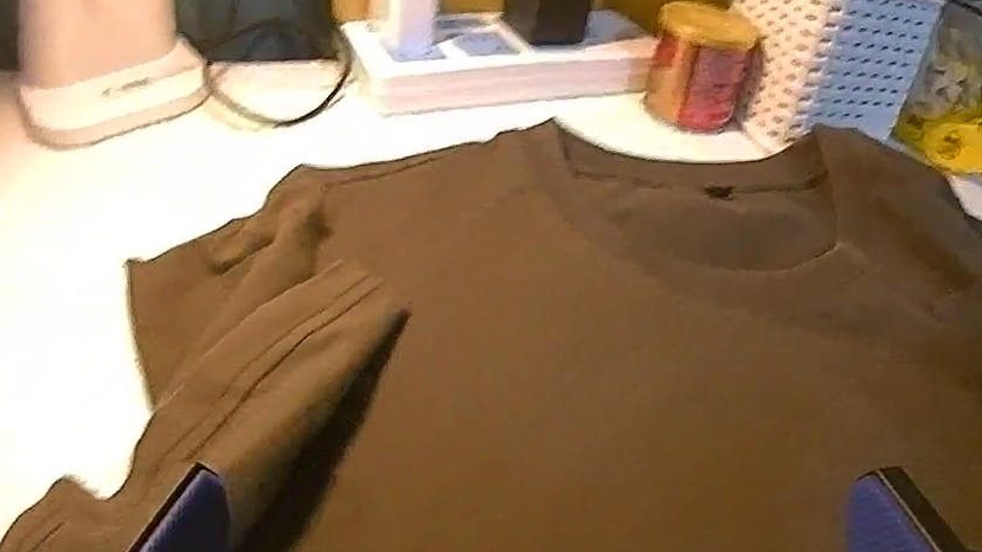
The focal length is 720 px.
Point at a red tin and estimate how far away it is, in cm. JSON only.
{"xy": [706, 62], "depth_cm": 38.2}
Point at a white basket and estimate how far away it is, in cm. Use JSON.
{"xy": [842, 50], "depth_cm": 36.0}
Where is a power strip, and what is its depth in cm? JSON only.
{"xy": [499, 62], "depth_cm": 37.6}
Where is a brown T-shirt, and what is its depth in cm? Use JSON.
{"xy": [605, 429], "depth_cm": 23.3}
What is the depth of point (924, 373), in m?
0.276
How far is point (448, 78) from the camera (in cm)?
36.3
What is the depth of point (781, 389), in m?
0.259
